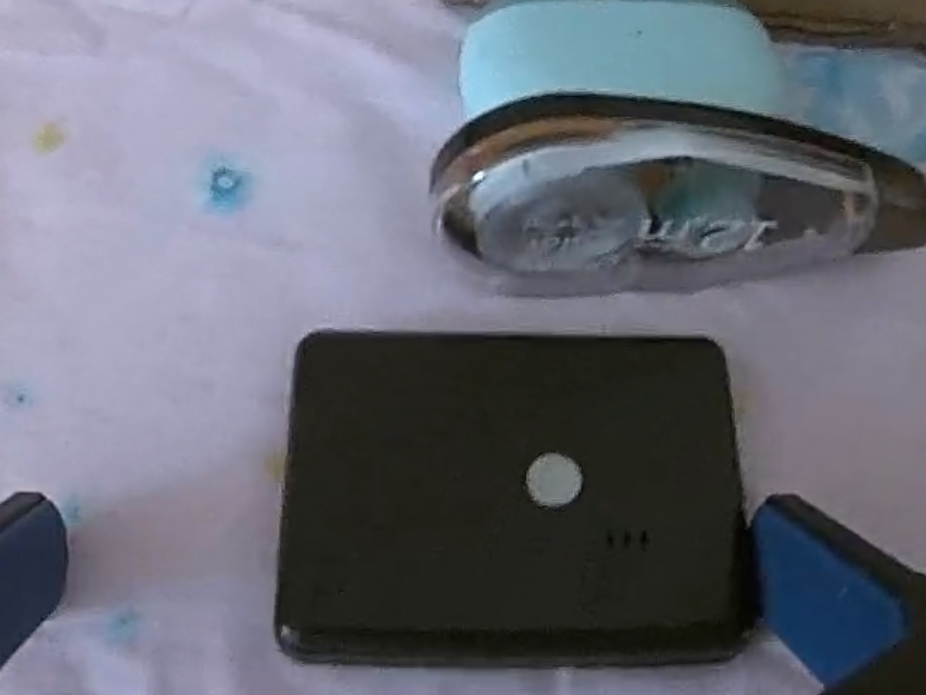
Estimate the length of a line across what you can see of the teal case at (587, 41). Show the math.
Real size ≈ 5.6 cm
Endpoints: (460, 42), (770, 40)
Apparent size = √((770 − 460)² + (42 − 40)²) = 310 px
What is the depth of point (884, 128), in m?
0.191
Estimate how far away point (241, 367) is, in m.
0.164
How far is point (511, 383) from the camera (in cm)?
15.4
